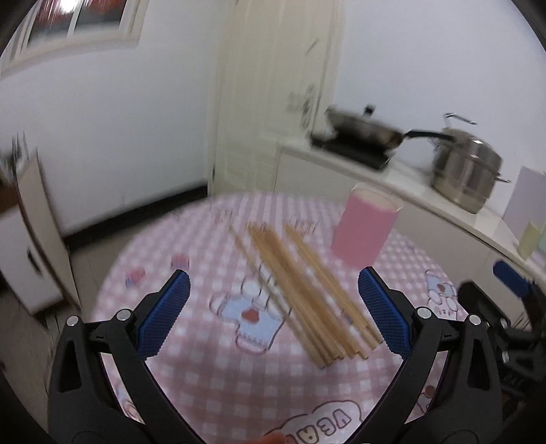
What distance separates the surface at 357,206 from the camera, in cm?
about 27.3 cm
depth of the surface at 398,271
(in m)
about 0.306 m
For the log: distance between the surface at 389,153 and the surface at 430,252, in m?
about 0.428 m
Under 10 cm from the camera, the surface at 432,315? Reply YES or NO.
YES
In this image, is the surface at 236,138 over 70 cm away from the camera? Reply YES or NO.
YES
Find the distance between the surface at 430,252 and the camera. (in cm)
about 47.4 cm
